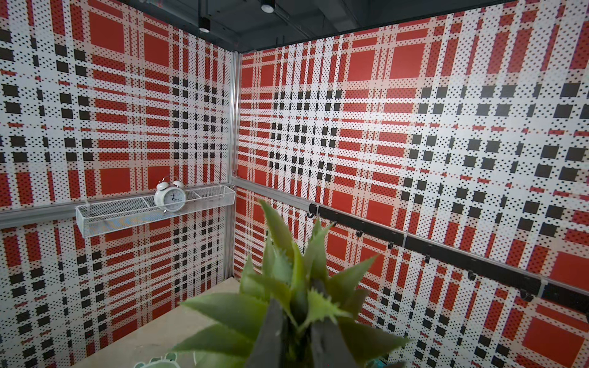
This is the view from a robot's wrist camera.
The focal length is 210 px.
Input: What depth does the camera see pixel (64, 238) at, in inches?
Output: The depth is 21.7 in.
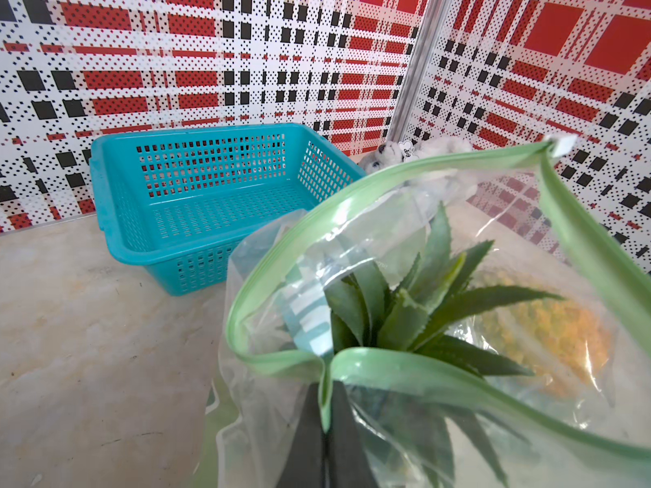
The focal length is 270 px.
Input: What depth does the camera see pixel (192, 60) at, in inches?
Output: The depth is 17.0 in.
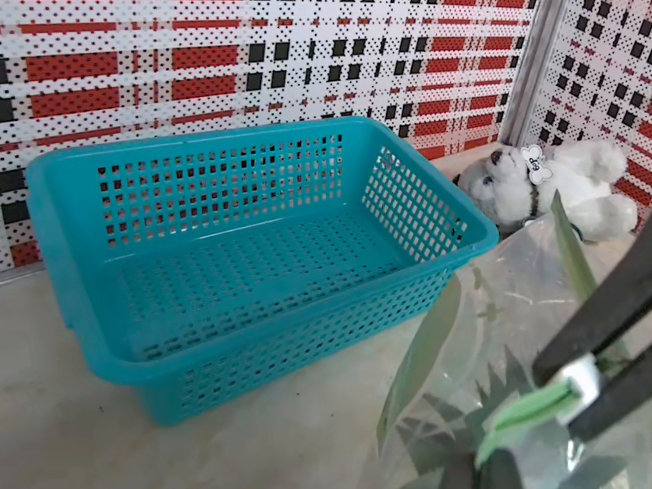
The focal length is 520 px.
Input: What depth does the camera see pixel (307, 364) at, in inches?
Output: The depth is 20.1 in.
